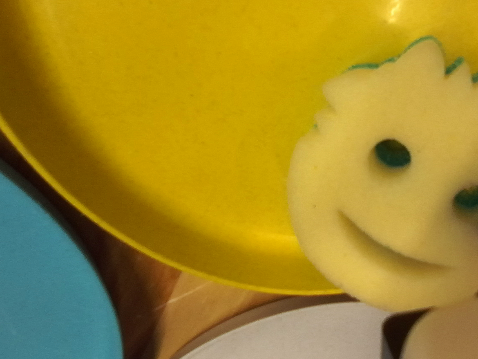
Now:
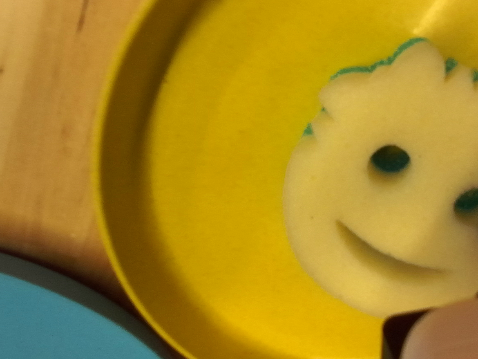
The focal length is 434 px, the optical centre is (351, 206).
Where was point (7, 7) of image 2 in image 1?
out of view
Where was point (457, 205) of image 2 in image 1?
moved
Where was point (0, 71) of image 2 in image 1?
out of view
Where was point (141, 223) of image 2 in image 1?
[8, 20]
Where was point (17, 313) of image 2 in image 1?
out of view
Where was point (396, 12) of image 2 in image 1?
out of view
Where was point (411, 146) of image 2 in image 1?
moved
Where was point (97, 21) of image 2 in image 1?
out of view
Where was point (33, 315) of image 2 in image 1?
out of view
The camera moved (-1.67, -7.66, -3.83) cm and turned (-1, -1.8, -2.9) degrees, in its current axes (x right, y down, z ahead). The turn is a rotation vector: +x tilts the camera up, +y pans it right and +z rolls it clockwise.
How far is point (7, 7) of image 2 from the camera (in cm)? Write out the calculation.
Match in image 1: out of view, so can't triangulate
Depth by eye: about 14.6 cm
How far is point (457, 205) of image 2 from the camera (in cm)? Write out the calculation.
Match in image 1: it moved, so can't triangulate
Depth by eye: about 16.2 cm
